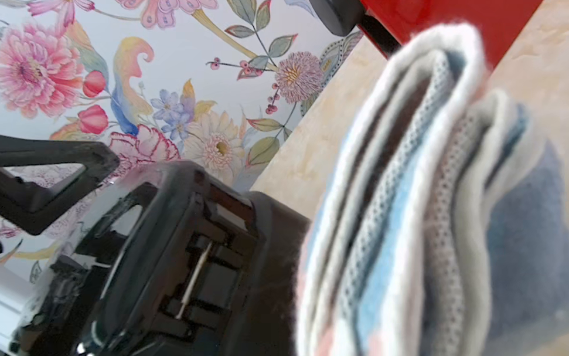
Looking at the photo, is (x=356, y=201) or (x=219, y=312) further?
(x=219, y=312)

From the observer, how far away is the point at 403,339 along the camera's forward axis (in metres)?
0.060

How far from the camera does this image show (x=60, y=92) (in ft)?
2.122

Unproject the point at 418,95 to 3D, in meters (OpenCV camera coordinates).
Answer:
(0.026, -0.015, 0.073)

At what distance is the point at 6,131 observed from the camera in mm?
651

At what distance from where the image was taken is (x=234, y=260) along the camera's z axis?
175mm

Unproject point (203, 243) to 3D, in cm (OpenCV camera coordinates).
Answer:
(-3.1, 2.4, 16.9)

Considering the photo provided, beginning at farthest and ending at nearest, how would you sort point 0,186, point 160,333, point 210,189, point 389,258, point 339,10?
point 339,10
point 0,186
point 210,189
point 160,333
point 389,258

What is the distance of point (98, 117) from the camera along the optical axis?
672 millimetres

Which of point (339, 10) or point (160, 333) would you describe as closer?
point (160, 333)

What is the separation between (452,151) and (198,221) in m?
0.122

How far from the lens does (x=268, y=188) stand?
0.660m

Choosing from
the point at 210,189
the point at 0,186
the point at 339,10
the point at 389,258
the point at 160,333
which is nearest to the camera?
the point at 389,258

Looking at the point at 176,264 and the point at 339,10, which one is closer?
the point at 176,264

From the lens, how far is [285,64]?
0.706m

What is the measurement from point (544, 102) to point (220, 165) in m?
0.559

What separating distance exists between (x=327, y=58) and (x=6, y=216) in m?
0.582

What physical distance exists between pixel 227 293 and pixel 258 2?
57.9cm

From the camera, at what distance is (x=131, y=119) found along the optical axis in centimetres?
68.4

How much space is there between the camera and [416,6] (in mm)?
334

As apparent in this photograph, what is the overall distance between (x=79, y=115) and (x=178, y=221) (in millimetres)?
574

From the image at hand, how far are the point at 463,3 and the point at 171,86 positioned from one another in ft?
1.586

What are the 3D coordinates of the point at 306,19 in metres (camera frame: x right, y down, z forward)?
(0.043, -0.261, 0.684)
